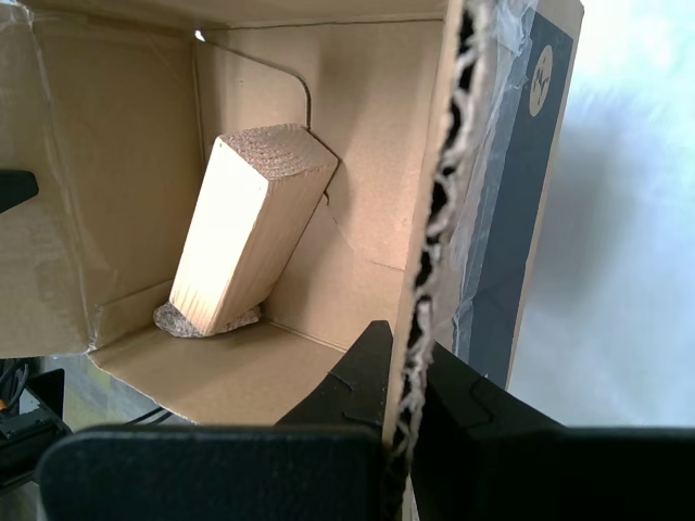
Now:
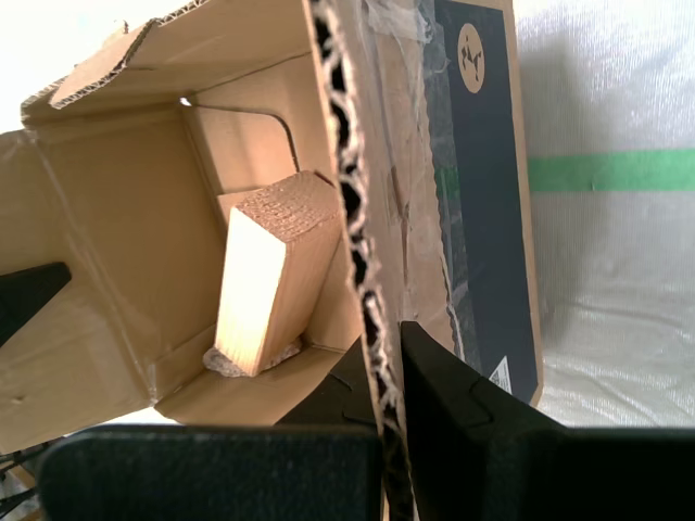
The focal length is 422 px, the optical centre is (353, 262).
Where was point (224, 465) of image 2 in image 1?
on the gripper
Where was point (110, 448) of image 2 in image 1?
on the gripper
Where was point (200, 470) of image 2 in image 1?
on the gripper
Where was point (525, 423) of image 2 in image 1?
on the gripper
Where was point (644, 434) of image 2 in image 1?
on the gripper
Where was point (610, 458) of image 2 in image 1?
on the gripper
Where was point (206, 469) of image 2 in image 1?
on the gripper
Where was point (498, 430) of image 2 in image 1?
on the gripper
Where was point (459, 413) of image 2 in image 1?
on the gripper
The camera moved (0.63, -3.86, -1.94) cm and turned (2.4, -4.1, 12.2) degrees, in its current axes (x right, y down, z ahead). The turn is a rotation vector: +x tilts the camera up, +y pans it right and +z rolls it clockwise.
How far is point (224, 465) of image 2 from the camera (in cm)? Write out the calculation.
In image 1: it moves with the camera, so can't triangulate
Estimated depth ≈ 3.5 cm
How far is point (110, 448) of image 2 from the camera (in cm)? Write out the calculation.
In image 1: it moves with the camera, so can't triangulate
Estimated depth ≈ 3.4 cm
